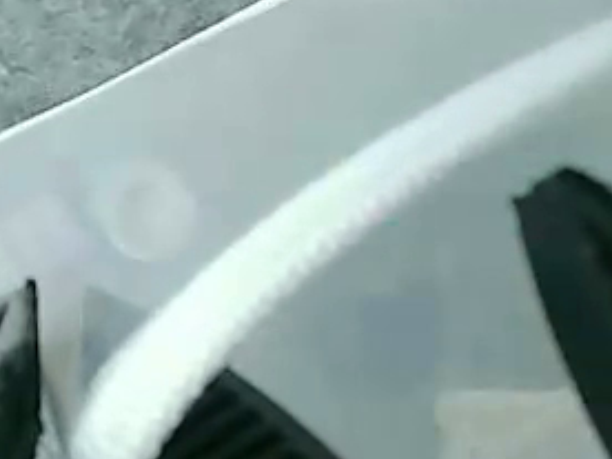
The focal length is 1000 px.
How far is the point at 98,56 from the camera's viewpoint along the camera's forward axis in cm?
29.1

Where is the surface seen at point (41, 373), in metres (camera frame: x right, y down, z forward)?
(-0.035, 0.019, 0.130)

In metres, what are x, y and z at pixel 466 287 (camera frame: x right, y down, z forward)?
(0.039, 0.014, 0.257)

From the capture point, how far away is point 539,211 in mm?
123

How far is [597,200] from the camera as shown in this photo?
118 millimetres

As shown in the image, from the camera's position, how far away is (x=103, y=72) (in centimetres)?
29.0

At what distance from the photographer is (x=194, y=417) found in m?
0.107

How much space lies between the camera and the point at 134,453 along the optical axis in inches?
3.99

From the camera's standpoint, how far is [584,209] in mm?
118

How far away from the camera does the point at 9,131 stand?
0.892ft

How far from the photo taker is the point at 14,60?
290mm
